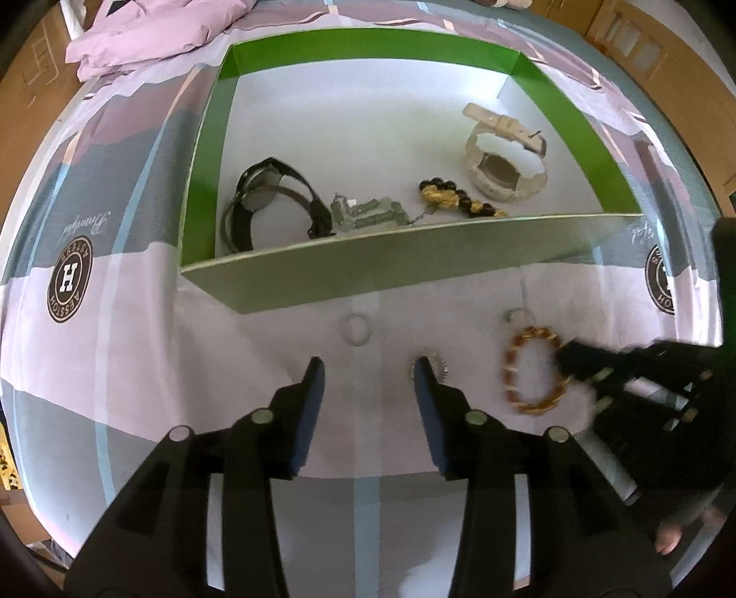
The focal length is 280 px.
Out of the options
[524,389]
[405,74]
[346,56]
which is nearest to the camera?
[524,389]

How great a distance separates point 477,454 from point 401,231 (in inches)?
3.03

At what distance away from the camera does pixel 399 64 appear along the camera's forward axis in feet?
0.653

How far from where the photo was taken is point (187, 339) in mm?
148

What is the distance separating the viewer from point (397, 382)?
154 millimetres

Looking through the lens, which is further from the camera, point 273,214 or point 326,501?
point 273,214

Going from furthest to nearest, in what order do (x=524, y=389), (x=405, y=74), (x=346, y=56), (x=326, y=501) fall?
(x=405, y=74) > (x=346, y=56) > (x=524, y=389) > (x=326, y=501)

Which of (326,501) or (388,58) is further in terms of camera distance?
(388,58)

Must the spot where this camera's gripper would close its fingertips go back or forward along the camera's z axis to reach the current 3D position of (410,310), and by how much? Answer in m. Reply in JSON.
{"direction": "forward", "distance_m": 0.036}

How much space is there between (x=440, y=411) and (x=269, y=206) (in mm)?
163

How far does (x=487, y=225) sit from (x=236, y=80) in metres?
0.227

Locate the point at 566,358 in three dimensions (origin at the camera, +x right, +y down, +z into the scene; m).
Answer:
(0.126, 0.042, 0.144)

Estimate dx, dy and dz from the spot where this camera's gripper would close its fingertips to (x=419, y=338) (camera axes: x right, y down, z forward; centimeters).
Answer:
(3.0, -0.8, 3.2)

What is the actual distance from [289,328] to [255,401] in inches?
1.87

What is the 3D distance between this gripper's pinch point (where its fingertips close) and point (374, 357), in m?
0.027

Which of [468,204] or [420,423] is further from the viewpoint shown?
[468,204]

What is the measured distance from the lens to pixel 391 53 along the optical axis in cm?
18.6

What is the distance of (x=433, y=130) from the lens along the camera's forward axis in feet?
0.704

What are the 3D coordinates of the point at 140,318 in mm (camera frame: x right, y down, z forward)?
(-158, 18, 148)

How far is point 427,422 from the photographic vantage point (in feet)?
0.306

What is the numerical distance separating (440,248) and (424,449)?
11.2cm

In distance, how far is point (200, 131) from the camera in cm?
10.9

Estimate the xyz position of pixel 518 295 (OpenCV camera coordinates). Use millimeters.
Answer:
(103, 2, 175)

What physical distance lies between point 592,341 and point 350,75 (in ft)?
1.016

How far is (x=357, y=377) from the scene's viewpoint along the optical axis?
153 mm

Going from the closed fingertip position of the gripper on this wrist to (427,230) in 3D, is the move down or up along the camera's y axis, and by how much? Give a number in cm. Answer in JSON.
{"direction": "up", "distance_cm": 5.8}

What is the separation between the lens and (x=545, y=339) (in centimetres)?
16.7
